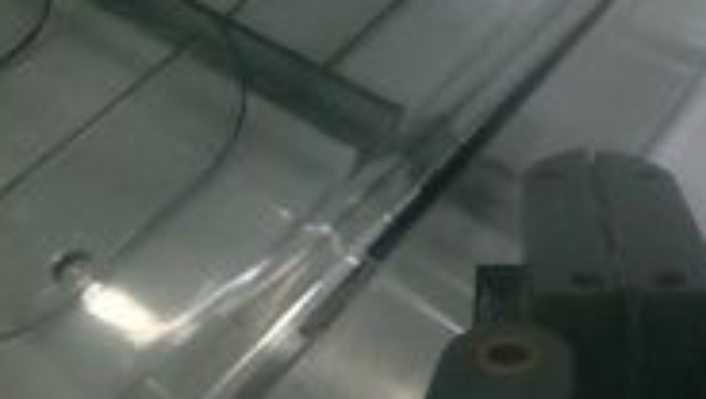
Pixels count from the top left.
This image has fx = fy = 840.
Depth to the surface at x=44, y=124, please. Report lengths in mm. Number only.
162
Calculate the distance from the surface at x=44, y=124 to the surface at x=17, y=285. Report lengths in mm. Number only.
41
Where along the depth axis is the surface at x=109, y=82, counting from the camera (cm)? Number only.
16.7
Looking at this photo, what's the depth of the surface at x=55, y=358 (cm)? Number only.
11.5
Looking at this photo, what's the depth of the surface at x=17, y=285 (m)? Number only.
0.131
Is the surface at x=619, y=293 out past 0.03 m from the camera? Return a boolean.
true
